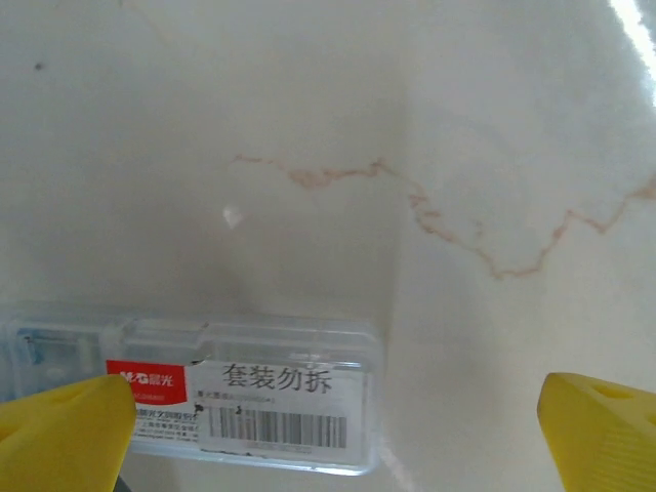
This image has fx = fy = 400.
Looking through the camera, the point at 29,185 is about 128 mm away.
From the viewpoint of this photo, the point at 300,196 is 117 mm away.
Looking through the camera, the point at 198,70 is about 113 mm away.
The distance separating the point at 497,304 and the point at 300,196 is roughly 65 mm.
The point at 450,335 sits 121 mm from the camera.
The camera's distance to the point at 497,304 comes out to 117 mm.
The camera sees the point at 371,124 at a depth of 110 mm.
